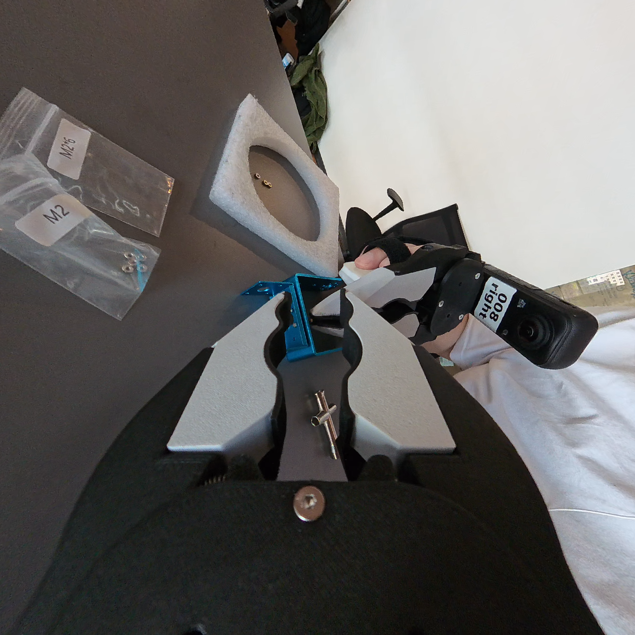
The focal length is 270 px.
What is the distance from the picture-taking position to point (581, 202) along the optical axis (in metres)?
1.56

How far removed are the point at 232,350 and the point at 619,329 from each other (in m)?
0.36

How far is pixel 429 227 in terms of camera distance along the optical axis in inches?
80.15

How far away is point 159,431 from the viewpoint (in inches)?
2.64

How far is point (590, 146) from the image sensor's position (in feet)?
4.94

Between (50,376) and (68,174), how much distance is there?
8.7 cm

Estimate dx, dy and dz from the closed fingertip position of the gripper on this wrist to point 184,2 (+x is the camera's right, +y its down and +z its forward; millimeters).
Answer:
(-103, -231, 55)

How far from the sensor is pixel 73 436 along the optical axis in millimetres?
96

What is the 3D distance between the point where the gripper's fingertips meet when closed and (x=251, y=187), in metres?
0.10

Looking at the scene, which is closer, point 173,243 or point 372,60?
point 173,243

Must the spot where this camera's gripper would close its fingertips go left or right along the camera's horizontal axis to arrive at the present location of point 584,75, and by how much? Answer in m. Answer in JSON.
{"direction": "right", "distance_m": 1.485}

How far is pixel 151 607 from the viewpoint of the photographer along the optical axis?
0.128ft

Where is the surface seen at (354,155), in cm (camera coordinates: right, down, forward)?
(33.0, -146.0, 240.3)

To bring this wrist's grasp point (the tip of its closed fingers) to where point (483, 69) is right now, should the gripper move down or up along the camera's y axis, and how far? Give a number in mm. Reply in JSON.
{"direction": "up", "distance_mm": 1617}

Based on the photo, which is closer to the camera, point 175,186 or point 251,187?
point 175,186

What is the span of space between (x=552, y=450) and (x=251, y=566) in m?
0.30

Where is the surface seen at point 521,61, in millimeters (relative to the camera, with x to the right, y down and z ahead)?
(1247, -1566, 1626)

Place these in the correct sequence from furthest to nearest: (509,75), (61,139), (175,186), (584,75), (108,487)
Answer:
(509,75) > (584,75) > (175,186) > (61,139) > (108,487)

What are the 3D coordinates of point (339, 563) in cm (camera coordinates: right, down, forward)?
(0.4, 4.0, 4.3)

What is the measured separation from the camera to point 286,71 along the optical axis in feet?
8.12

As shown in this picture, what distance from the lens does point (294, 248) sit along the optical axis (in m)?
0.20

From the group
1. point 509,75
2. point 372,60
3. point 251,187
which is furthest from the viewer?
point 372,60

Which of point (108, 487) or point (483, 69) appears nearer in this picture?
point (108, 487)

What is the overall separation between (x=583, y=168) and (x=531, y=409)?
206.7 centimetres

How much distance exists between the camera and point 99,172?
4.98 inches

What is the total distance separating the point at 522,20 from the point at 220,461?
8.845 ft

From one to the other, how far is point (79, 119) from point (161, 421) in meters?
0.15
